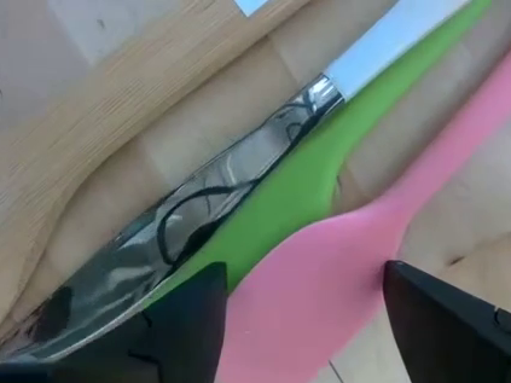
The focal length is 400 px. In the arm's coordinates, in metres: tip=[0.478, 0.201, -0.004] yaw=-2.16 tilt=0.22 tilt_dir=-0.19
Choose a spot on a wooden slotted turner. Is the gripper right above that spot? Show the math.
Wooden slotted turner: at (3, 170)
Where the gripper would land: (316, 283)
Gap right in the image ≈ -0.084 m
Gap up in the image ≈ 0.030 m
Image right, in the arm's axes = (cos(yaw), sin(yaw)) = (cos(-2.16), sin(-2.16)) = (-0.556, -0.831)
Image up, in the arm's axes = (-sin(yaw), cos(yaw)) = (0.831, -0.556)
Move = gap right × image right + gap up × image up = -0.084 × (-0.556, -0.831) + 0.030 × (0.831, -0.556) = (0.072, 0.053) m
Goal = tip + move = (0.478, 0.201) + (0.072, 0.053) = (0.550, 0.254) m
Length of the move = √(0.072² + 0.053²) = 0.089 m
Lined up (within 0.02 m)? 0.089 ≥ 0.02, so no
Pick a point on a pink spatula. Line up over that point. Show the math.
Pink spatula: at (376, 243)
Where the gripper would land: (316, 283)
Gap right in the image ≈ 0.015 m
Gap up in the image ≈ 0.012 m
Image right, in the arm's axes = (cos(yaw), sin(yaw)) = (cos(-2.16), sin(-2.16)) = (-0.556, -0.831)
Image up, in the arm's axes = (-sin(yaw), cos(yaw)) = (0.831, -0.556)
Move = gap right × image right + gap up × image up = 0.015 × (-0.556, -0.831) + 0.012 × (0.831, -0.556) = (0.002, -0.019) m
Goal = tip + move = (0.478, 0.201) + (0.002, -0.019) = (0.480, 0.182) m
Length of the move = √(0.002² + (-0.019)²) = 0.019 m
Lined up before moving (within 0.02 m)? 0.019 < 0.02, so yes
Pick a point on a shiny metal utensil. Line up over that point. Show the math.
Shiny metal utensil: at (172, 255)
Where the gripper would land: (316, 283)
Gap right in the image ≈ -0.038 m
Gap up in the image ≈ 0.010 m
Image right, in the arm's axes = (cos(yaw), sin(yaw)) = (cos(-2.16), sin(-2.16)) = (-0.556, -0.831)
Image up, in the arm's axes = (-sin(yaw), cos(yaw)) = (0.831, -0.556)
Move = gap right × image right + gap up × image up = -0.038 × (-0.556, -0.831) + 0.010 × (0.831, -0.556) = (0.029, 0.026) m
Goal = tip + move = (0.478, 0.201) + (0.029, 0.026) = (0.507, 0.227) m
Length of the move = √(0.029² + 0.026²) = 0.039 m
Lined up before moving (within 0.02 m)? 0.039 ≥ 0.02, so no
